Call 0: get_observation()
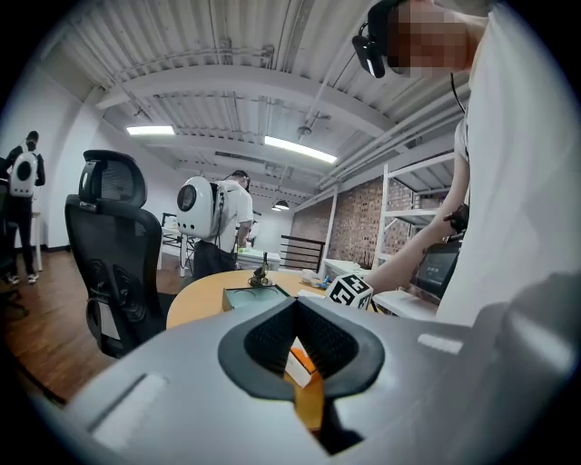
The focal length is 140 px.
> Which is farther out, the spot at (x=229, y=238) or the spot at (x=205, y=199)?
spot at (x=229, y=238)
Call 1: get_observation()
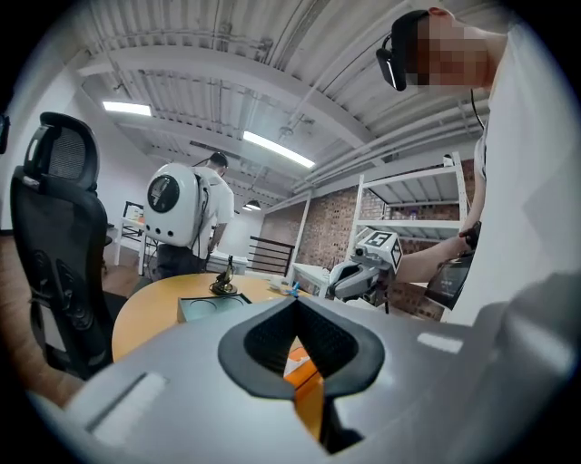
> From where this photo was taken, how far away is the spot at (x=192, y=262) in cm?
78.2
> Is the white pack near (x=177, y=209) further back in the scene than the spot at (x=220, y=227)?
No.
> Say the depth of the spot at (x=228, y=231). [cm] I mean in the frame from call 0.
106.6
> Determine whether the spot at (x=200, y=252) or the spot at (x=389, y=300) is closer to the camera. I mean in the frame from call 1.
spot at (x=200, y=252)
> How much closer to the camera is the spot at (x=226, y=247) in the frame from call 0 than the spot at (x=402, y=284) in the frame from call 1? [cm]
17.7
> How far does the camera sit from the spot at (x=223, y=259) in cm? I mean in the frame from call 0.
104.8
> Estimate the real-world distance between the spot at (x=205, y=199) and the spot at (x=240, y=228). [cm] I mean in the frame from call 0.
37.9
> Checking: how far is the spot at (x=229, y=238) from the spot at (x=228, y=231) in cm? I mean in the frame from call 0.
6.2
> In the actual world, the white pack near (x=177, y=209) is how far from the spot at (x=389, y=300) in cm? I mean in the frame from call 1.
212.4
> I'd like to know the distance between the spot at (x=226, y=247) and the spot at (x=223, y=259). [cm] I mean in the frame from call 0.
10.2
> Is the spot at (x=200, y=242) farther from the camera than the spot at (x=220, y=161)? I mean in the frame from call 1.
No.
